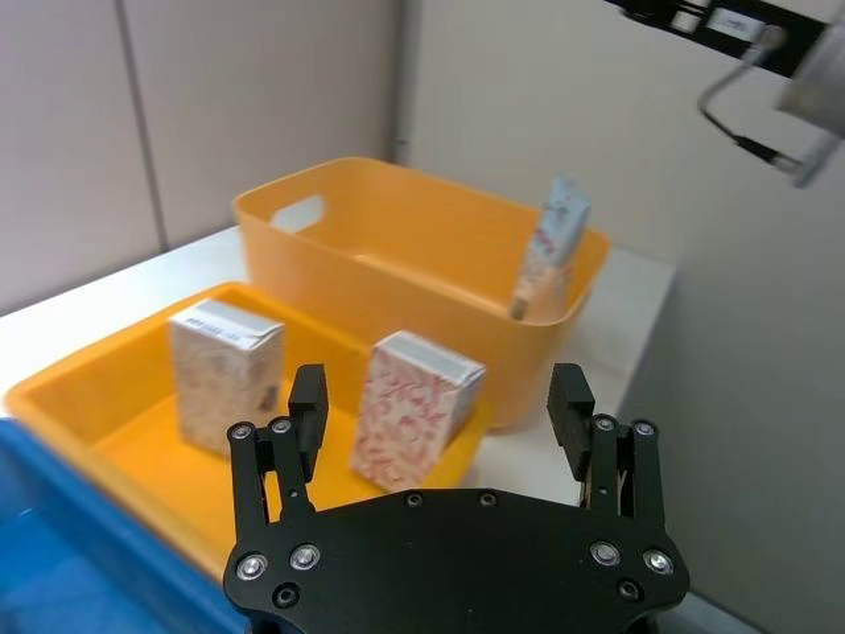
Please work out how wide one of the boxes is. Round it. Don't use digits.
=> six centimetres
